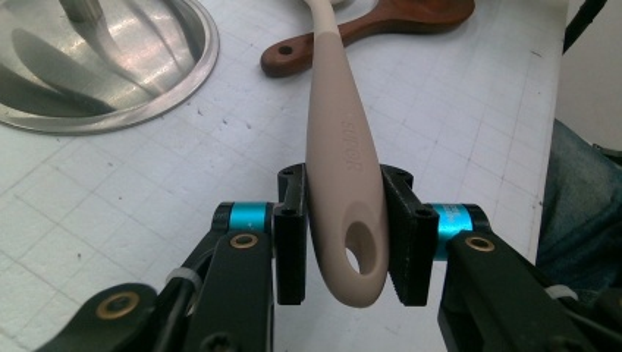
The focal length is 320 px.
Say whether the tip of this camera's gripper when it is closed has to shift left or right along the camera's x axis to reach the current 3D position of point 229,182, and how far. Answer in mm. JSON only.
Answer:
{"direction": "left", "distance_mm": 53}

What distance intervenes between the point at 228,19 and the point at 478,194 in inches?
8.28

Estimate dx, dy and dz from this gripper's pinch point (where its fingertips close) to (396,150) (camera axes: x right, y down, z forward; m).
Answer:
(0.043, -0.023, 0.085)

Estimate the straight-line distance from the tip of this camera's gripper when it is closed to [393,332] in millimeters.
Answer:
77

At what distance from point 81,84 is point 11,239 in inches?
3.59

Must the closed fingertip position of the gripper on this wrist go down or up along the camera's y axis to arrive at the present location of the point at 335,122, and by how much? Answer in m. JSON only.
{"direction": "up", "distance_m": 0.023}

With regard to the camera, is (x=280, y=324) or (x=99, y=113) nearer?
(x=280, y=324)

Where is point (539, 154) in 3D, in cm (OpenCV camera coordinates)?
(15.6, -1.4, 21.7)

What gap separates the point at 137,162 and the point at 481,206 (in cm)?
19.6

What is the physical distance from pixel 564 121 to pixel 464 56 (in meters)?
1.28

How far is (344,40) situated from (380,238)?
0.624 ft

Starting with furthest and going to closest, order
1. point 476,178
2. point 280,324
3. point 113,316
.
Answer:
point 476,178
point 280,324
point 113,316

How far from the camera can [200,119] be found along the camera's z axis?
0.19 meters

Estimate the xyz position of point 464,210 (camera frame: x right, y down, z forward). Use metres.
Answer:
(0.035, 0.008, 0.073)

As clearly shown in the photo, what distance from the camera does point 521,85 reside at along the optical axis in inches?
9.90

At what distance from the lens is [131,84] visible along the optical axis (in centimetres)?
18.7

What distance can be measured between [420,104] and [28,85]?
0.778 ft

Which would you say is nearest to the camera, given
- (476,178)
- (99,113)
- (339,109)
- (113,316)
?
(113,316)

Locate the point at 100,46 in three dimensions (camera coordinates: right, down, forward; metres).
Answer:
(-0.130, -0.080, 0.195)

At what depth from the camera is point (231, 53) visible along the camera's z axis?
217 mm

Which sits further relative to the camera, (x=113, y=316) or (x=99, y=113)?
(x=99, y=113)

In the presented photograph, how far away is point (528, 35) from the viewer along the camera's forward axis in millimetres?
289

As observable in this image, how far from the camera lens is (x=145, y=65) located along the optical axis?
19.6 centimetres

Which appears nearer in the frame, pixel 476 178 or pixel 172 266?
pixel 172 266

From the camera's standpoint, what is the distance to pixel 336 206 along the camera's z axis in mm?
76

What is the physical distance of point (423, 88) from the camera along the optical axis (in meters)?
0.23

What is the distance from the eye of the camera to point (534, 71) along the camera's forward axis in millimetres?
264
